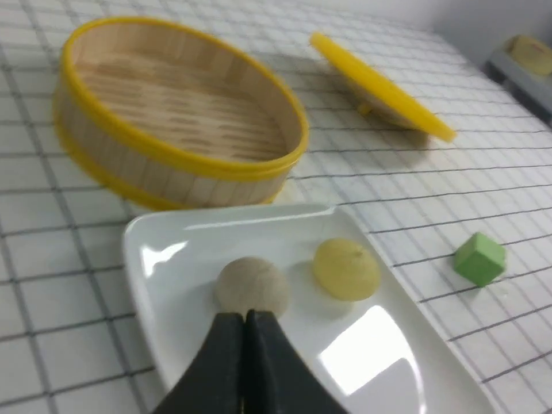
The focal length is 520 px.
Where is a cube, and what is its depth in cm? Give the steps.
Position in the image: (480, 253)
Opposite edges: (468, 279), (493, 240)
Apparent size = √((493 − 468)² + (279 − 240)²) = 46 px
Real size ≈ 4.6 cm
Distance from the camera = focal length × real size / apparent size = 520 × 4.6 / 46 = 52.0 cm
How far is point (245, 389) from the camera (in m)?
0.097
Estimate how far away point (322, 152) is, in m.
0.586
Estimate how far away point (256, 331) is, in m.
0.103
